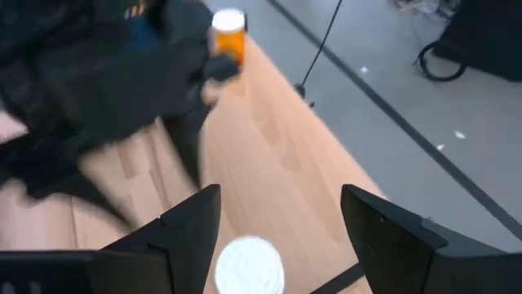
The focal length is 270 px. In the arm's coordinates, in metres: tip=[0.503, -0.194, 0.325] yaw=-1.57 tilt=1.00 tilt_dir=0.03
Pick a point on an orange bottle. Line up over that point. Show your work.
Orange bottle: at (227, 35)
Spot straight below the gripper: (279, 251)
Error right in the picture ≈ -0.062 m
Error up in the picture ≈ 0.301 m
Picture right, in the arm's axes = (cos(yaw), sin(yaw)) = (cos(-1.57), sin(-1.57)) = (0.001, -1.000)
Picture up, in the arm's axes = (-sin(yaw), cos(yaw)) = (1.000, 0.001)
Move = error right × picture right + error up × picture up = -0.062 × (0.001, -1.000) + 0.301 × (1.000, 0.001) = (0.301, 0.062) m
New position = tip + move = (0.503, -0.194) + (0.301, 0.062) = (0.804, -0.132) m
Length of the move = √(0.301² + 0.062²) = 0.307 m
Already lined up (within 0.02 m)? 0.307 ≥ 0.02, so no
